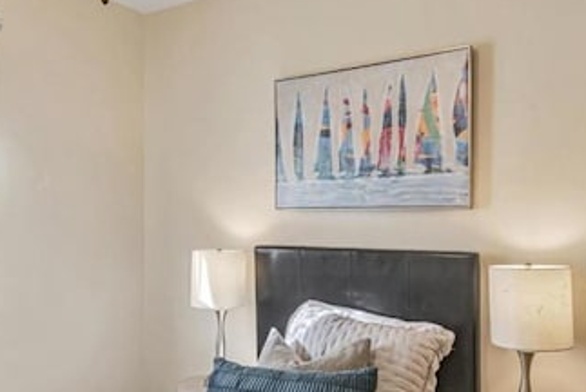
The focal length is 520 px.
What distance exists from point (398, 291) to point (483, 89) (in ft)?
2.99

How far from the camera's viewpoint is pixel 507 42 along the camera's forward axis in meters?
2.09

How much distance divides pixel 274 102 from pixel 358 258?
36.3 inches

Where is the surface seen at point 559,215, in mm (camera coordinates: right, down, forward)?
(1018, 75, 1955)

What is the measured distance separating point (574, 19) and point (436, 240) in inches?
39.3

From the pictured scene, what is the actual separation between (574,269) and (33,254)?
249 cm

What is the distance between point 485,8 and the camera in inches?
84.3

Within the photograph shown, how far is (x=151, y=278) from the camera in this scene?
10.5 feet

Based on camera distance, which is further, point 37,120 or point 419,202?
point 37,120

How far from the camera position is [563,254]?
1.94 metres

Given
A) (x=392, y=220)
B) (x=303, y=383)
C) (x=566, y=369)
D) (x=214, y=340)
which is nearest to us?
(x=303, y=383)

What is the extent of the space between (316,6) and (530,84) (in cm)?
111

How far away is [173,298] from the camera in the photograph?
3100 millimetres

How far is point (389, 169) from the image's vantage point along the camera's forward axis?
232 centimetres

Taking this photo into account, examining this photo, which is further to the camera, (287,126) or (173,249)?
(173,249)

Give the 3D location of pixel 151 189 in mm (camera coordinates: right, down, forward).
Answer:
(-860, -33, 3221)

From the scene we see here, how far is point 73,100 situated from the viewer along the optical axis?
9.47ft

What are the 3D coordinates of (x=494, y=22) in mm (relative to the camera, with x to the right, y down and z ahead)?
(819, -698, 2119)

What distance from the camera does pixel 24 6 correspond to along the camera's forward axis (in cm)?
268

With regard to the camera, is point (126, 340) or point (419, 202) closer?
point (419, 202)

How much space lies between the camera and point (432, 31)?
88.9 inches

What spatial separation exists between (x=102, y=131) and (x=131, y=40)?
24.0 inches

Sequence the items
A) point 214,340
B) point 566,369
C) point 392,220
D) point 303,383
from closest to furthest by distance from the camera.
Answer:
point 303,383, point 566,369, point 392,220, point 214,340
